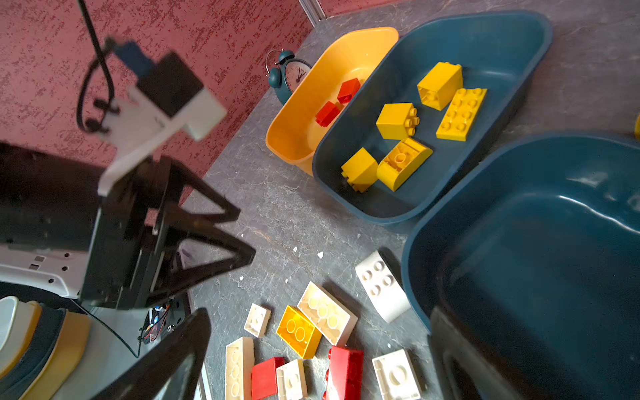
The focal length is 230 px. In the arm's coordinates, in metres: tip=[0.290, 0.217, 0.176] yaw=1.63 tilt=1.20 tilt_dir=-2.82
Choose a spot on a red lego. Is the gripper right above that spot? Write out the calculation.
Red lego: at (350, 86)
Going straight down, the gripper lands at: (415, 351)
Gap right in the picture ≈ -0.006 m
Gap up in the picture ≈ 0.377 m
Picture right, in the arm's axes = (cos(yaw), sin(yaw)) = (cos(1.63), sin(1.63)) = (-0.059, 0.998)
Picture up, in the arm's axes = (-sin(yaw), cos(yaw)) = (-0.998, -0.059)
Move = gap right × picture right + gap up × picture up = -0.006 × (-0.059, 0.998) + 0.377 × (-0.998, -0.059) = (-0.376, -0.028) m
New position = tip + move = (0.290, 0.217) + (-0.376, -0.028) = (-0.086, 0.189) m
Length of the move = √((-0.376)² + (-0.028)²) = 0.377 m
Lined up (within 0.02 m)? 0.377 ≥ 0.02, so no
